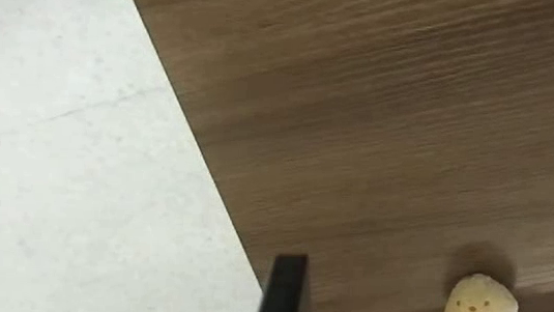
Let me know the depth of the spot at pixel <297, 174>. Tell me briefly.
The spot at pixel <297, 174> has a depth from the camera of 0.461 m.
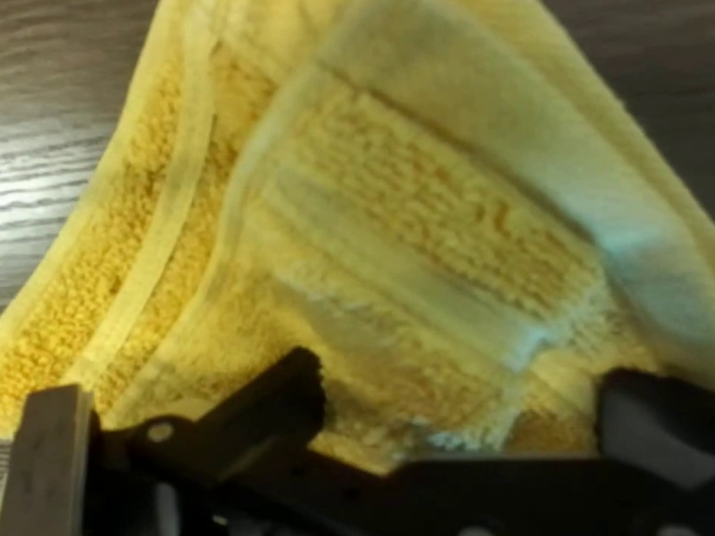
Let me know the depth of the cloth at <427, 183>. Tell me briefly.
The cloth at <427, 183> has a depth from the camera of 0.119 m.
